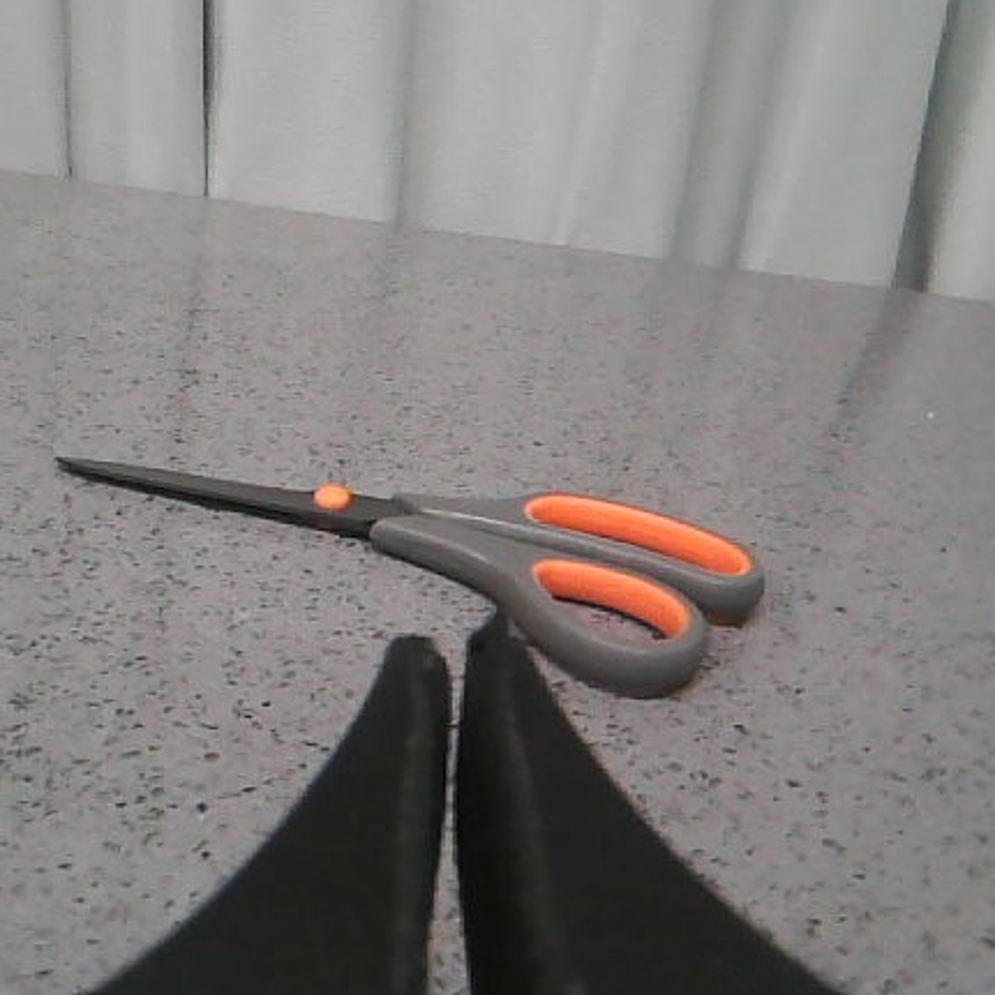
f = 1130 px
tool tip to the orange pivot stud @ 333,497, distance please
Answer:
0.205 m
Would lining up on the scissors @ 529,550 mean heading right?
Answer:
Yes
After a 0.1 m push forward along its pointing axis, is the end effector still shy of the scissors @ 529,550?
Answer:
Yes
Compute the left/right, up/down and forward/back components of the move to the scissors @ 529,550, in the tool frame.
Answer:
Right 0.021 m, then down 0.074 m, then forward 0.174 m
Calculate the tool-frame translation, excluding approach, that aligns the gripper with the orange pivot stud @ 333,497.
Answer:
Left 0.033 m, then down 0.066 m
